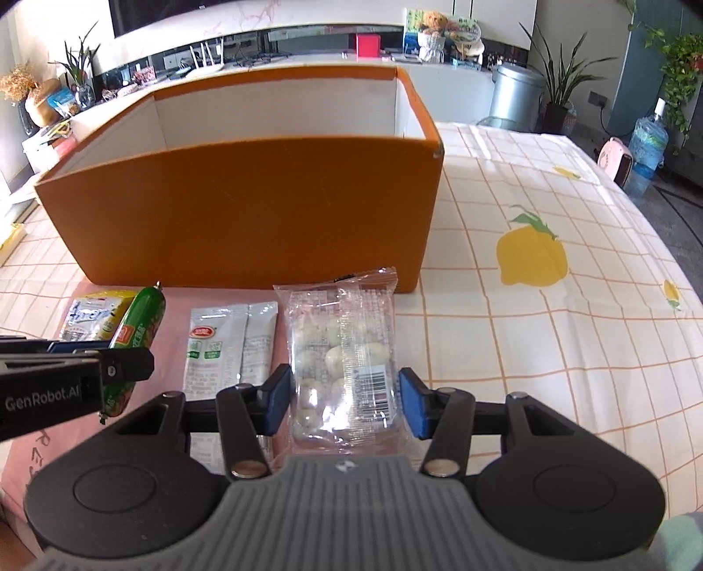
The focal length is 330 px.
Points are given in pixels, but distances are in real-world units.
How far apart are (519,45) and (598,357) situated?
6.600 ft

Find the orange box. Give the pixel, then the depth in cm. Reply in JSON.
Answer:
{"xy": [246, 206], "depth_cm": 16.5}

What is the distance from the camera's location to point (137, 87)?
130.9 cm

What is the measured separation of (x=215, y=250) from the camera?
0.192m

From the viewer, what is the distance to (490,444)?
0.144m

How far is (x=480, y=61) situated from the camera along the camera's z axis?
1314mm

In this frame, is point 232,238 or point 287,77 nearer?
point 232,238

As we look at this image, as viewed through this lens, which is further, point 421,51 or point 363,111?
point 421,51

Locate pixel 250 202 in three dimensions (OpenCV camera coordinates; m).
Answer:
(-0.054, -0.050, 0.163)

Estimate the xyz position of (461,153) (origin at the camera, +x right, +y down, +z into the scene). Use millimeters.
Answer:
(142, -184, 376)

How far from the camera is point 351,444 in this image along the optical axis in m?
0.118

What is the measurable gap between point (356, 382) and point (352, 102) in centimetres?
28.8

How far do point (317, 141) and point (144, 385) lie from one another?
0.180 metres

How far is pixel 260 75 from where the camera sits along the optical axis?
0.276 metres

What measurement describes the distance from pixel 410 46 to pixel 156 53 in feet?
4.872

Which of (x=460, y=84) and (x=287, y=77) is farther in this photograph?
(x=460, y=84)

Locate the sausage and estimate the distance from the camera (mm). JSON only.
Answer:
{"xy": [136, 330], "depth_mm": 157}

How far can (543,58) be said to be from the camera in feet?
4.278

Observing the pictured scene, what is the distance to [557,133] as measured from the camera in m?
1.479
